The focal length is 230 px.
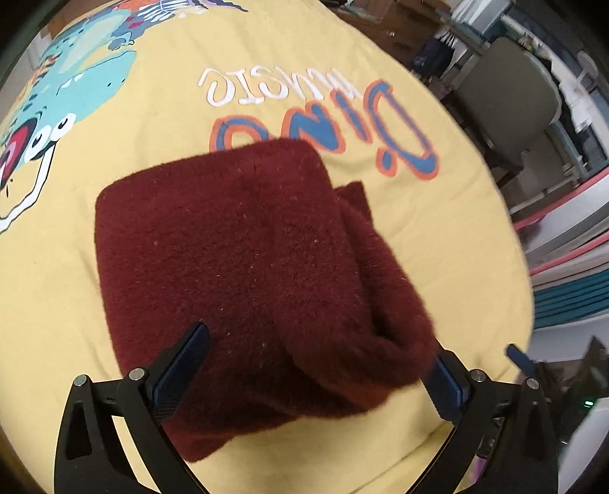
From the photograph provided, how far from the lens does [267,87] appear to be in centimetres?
28.8

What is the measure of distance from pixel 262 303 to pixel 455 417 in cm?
12.0

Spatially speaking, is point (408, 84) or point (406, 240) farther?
point (408, 84)

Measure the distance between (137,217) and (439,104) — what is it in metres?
0.64

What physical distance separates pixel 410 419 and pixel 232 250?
0.28m

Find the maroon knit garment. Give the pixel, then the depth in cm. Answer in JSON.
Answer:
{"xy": [244, 266], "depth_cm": 14.9}

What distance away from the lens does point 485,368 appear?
27.2 centimetres

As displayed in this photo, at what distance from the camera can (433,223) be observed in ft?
0.98

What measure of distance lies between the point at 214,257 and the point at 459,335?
0.32 meters

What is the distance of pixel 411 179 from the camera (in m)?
0.30

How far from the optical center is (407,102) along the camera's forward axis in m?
0.38

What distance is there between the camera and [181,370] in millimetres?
81

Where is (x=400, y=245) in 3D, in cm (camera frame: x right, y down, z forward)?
(11.3, -1.8, 27.4)

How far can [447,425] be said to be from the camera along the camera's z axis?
0.23 metres

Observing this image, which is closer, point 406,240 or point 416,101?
point 406,240

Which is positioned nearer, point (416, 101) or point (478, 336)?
point (478, 336)

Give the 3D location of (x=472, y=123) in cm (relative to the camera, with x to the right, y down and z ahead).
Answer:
(67.2, -56.0, 67.4)

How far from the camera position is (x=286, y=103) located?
28.7 cm
